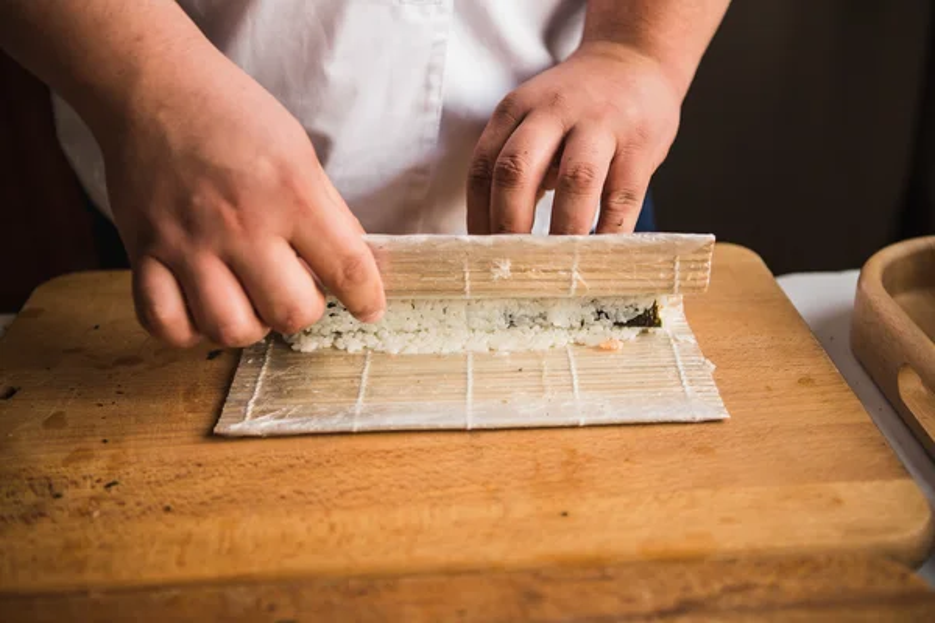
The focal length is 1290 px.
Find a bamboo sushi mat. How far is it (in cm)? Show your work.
Position in the image: (472, 385)
Edge pixels: (225, 404), (711, 376)
Span in the image = √((711 - 225)² + (404 - 376)²) = 487 px
Real span ≈ 24.5 cm
Distance from the camera = focal length × real span / span in the image = 1290 × 24.5 / 487 = 64.9 cm
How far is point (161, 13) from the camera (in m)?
0.603
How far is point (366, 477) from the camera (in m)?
0.591
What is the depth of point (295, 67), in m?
0.691
